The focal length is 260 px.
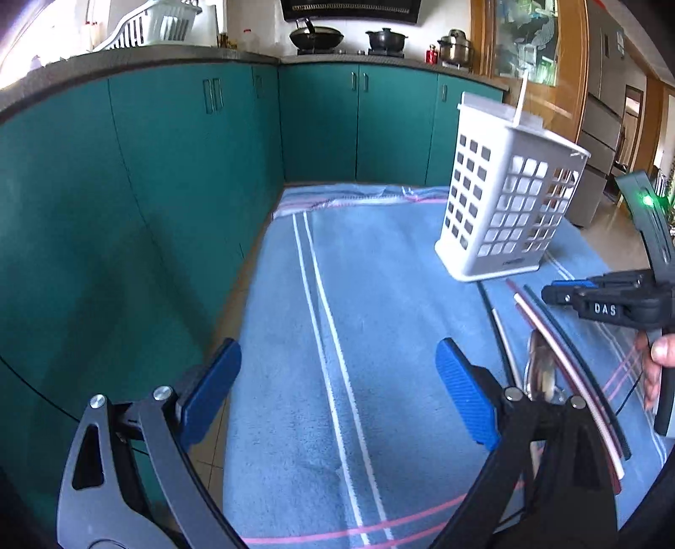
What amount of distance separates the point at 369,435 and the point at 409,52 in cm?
203.6

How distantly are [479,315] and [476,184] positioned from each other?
11.6cm

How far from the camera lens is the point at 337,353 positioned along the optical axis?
0.18 meters

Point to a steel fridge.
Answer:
(598, 139)

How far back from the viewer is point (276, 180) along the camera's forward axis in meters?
1.31

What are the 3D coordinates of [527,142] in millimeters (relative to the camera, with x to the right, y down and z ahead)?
(142, -94, 139)

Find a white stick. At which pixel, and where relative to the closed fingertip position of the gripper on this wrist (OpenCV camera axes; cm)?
(521, 101), offset (19.2, -20.9, 4.6)

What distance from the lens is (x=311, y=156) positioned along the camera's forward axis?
1.39 metres

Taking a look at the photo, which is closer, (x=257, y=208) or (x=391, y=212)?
(x=391, y=212)

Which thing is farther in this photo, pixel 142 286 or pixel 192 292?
pixel 192 292

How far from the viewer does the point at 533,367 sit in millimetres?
147

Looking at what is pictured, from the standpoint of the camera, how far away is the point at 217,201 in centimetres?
69.7

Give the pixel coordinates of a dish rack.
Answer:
(155, 25)

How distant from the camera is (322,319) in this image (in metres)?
0.21

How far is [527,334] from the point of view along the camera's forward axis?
18.8cm

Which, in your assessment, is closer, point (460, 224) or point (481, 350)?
point (481, 350)

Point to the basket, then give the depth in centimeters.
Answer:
[506,203], 18.0 centimeters

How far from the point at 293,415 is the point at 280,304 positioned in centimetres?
9.8

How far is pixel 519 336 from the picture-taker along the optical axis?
188 millimetres

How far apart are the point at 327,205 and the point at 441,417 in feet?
0.92

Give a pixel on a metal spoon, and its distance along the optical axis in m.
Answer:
(542, 371), 0.143 m

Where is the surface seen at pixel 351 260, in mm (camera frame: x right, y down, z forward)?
(14, -8, 261)
